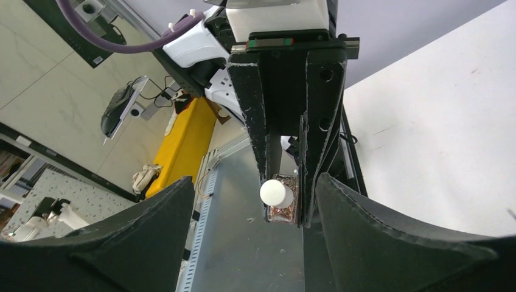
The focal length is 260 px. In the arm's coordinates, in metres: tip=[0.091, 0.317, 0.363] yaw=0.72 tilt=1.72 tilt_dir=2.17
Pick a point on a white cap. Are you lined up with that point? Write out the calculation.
White cap: pixel (276, 194)
Going straight down, the gripper lands at: (269, 190)
Offset right in the picture ≈ 0.003 m
Offset up in the picture ≈ -0.003 m
Picture right, in the arm's axes = (cos(yaw), sin(yaw)) = (cos(0.72), sin(0.72)) = (0.752, 0.659)
Picture up, in the arm's axes = (-sin(yaw), cos(yaw)) = (-0.659, 0.752)
Move = offset right × picture right + offset up × picture up = 0.003 × (0.752, 0.659) + (-0.003) × (-0.659, 0.752) = (0.004, 0.000) m
New position = tip + move = (0.091, 0.317) + (0.004, 0.000) = (0.095, 0.317) m
Length of the move = √(0.004² + 0.000²) = 0.004 m
Lined up (within 0.02 m)? 0.004 < 0.02, so yes
